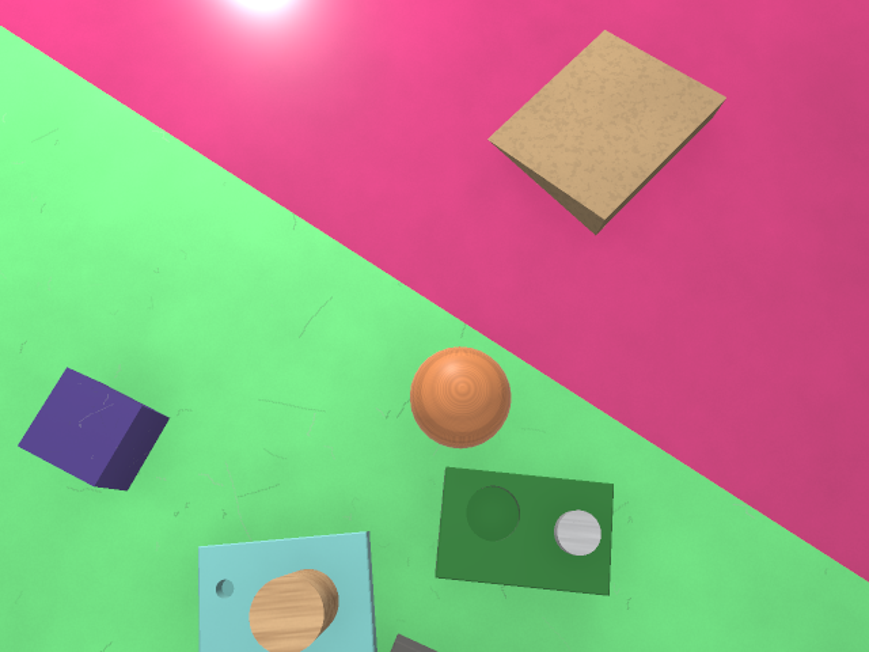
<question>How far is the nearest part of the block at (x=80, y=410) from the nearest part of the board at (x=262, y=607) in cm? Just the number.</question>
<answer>4.1</answer>
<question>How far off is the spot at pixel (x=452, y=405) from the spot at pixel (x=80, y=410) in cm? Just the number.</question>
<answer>13.9</answer>
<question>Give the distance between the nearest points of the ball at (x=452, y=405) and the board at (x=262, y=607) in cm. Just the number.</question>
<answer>4.3</answer>
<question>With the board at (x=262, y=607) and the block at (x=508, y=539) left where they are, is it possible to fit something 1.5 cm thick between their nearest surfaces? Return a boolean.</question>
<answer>true</answer>
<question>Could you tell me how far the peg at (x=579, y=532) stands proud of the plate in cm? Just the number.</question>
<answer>0.8</answer>
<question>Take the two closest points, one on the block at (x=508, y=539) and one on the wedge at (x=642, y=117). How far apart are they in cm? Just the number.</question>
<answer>10.9</answer>
